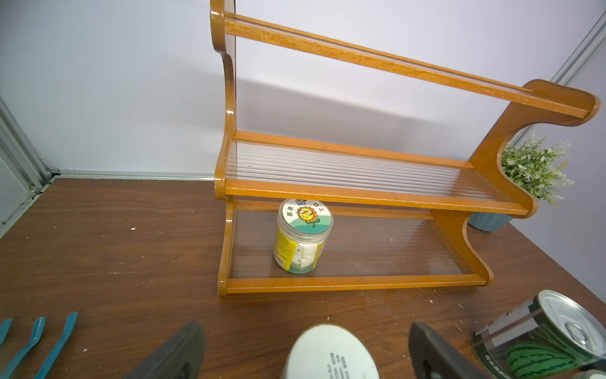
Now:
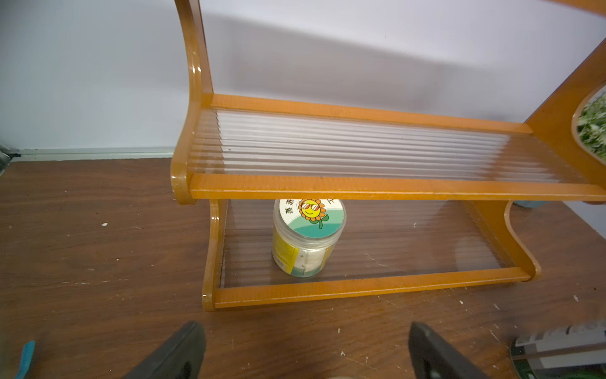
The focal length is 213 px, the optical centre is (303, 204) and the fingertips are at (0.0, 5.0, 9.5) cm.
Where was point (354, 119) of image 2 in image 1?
[339, 152]
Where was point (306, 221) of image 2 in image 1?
[303, 222]
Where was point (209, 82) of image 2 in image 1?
[234, 123]
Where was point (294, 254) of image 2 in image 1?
[293, 249]
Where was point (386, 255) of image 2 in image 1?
[367, 261]
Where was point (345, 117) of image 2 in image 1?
[332, 150]
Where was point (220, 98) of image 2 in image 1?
[241, 133]
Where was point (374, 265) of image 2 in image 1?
[357, 268]
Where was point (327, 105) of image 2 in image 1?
[319, 142]
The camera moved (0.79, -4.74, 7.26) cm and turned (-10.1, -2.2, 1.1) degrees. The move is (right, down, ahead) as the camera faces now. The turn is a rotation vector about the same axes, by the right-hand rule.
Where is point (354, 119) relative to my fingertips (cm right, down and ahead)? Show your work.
Same point in image 1: (339, 152)
Lens distortion: small, but non-square pixels can throw off triangulation
Estimated depth ≈ 27.2 cm
Right of the camera ≈ 6.6 cm
Down from the camera ≈ -10.1 cm
From the fingertips = (right, down, depth) - fingertips = (6.6, -10.1, 27.2) - (0.0, 5.0, 9.5) = (6.6, -15.1, 17.7) cm
Between the fingers? no
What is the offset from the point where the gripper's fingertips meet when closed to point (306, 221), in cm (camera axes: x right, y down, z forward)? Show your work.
Same point in image 1: (303, 222)
Lens distortion: small
Corrected for the turn = (303, 222) rotated by (10.1, 2.2, -1.1) degrees = (311, 184)
Shift in y = 184 - 221 = -37 px
Pixels from centre = 184 - 204 = -20 px
Depth = (focal length × move down - pixels from centre × move ahead) / shift = (213 × (-4.74) - (-20) × 7.26) / (-37) = (-1009.62 - (-145.2)) / (-37) = -864.42 / (-37) = 23.4 cm
Right of the camera = (x - centre x) × depth / focal length = (306 - 303) × 23.4 / 213 = 0.3 cm
Down from the camera = (y - centre y) × depth / focal length = (221 - 204) × 23.4 / 213 = 1.9 cm
From the fingertips = (right, down, depth) - fingertips = (0.3, 1.9, 23.4) - (0.0, 5.0, 9.5) = (0.3, -3.1, 13.9) cm
Between the fingers? no
